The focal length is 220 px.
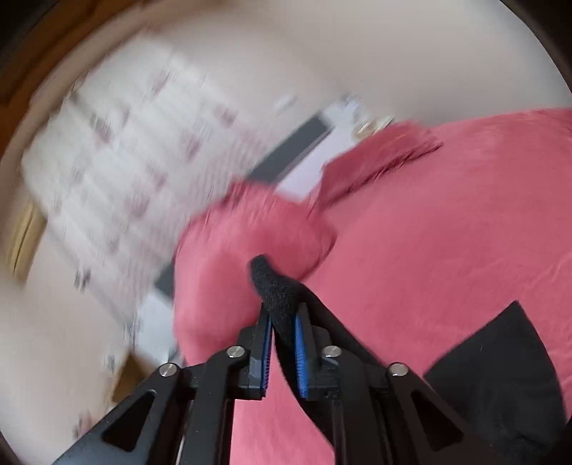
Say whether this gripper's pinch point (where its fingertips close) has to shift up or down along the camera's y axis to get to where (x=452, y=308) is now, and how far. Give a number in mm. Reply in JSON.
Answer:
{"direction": "down", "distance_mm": 76}

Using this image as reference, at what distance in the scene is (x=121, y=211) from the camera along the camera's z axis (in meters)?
1.262

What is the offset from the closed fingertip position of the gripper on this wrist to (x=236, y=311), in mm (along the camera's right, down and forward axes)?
(-156, 176, 628)

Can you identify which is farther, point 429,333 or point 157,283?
point 157,283

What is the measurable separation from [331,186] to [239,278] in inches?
25.96

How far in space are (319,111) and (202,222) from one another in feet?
4.127

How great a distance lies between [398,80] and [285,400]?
199.3 centimetres

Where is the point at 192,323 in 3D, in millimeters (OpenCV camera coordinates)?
(-330, 271, 752)

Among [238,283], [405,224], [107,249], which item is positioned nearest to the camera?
[405,224]

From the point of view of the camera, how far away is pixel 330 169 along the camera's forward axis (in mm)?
1117

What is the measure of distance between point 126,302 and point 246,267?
1.239 m

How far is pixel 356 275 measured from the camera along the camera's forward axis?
62.0 centimetres

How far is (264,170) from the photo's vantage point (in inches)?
57.82

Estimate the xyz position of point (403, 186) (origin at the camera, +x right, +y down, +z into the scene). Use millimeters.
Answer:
(470, -249, 735)

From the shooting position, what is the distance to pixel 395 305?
44.4 centimetres

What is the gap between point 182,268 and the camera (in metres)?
1.045

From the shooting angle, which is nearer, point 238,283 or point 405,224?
point 405,224

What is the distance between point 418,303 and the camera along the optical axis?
398 mm

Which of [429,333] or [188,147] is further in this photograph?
[188,147]

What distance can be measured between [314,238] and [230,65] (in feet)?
5.185

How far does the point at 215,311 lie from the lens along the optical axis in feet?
2.460

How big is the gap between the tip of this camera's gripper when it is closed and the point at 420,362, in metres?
0.351

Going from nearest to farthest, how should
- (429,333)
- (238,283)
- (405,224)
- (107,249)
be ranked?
(429,333) < (405,224) < (238,283) < (107,249)

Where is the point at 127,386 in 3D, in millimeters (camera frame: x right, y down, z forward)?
(-1215, 1070, 1191)

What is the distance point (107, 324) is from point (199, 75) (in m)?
2.119

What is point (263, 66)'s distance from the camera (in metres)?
1.344

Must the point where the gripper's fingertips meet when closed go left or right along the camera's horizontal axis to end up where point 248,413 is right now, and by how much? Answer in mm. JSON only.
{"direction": "left", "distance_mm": 90}
